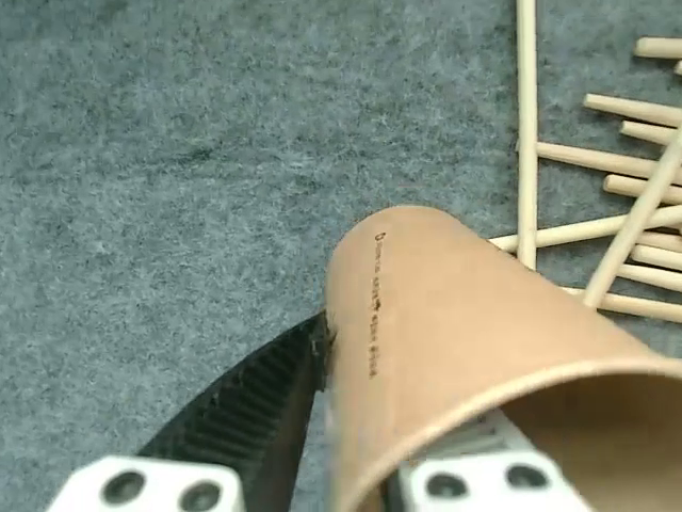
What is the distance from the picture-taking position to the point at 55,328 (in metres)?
0.206

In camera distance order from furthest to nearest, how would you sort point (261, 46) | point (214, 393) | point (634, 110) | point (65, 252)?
point (65, 252), point (261, 46), point (634, 110), point (214, 393)

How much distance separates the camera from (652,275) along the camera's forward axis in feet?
0.516

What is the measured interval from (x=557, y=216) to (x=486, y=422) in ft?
0.324

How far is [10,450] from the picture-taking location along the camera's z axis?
21.7cm

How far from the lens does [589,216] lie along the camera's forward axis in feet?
0.532

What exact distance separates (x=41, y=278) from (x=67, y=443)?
7.3 centimetres

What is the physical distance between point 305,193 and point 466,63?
0.236 feet

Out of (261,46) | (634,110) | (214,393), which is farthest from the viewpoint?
(261,46)

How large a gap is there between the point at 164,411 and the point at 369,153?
134 millimetres

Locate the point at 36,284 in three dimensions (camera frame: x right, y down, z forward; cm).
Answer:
(-13.0, 1.2, 20.6)

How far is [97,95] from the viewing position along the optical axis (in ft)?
0.635

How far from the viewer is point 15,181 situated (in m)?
0.204

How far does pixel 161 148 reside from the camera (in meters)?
0.190

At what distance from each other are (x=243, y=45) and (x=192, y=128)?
3.7cm

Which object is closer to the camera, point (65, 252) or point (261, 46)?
point (261, 46)

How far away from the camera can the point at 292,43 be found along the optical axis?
0.176m

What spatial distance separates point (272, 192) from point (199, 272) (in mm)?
44

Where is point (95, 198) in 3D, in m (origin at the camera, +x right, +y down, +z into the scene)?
(-0.100, -0.023, 0.197)

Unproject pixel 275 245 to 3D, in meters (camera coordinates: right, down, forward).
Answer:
(-0.025, -0.004, 0.185)

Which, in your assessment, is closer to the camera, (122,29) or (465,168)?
(465,168)

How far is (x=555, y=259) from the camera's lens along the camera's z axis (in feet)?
0.544

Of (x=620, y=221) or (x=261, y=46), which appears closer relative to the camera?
(x=620, y=221)
